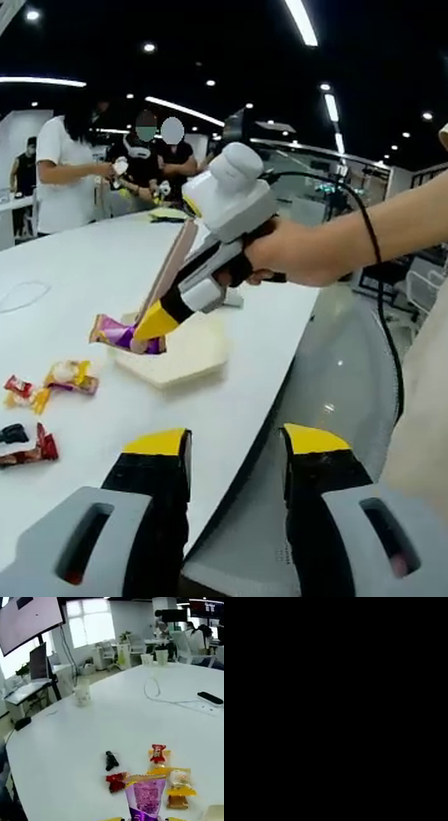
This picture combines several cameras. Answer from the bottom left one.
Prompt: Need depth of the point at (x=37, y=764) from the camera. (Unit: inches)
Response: 16.9 inches

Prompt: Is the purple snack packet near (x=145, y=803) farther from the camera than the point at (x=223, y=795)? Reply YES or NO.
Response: NO

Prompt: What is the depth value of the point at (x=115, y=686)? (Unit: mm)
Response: 852 millimetres

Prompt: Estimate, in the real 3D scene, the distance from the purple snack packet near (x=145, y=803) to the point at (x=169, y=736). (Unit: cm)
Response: 30.7 centimetres

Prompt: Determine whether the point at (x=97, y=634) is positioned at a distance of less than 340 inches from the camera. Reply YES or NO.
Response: YES

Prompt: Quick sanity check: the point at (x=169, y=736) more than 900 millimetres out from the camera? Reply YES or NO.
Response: NO

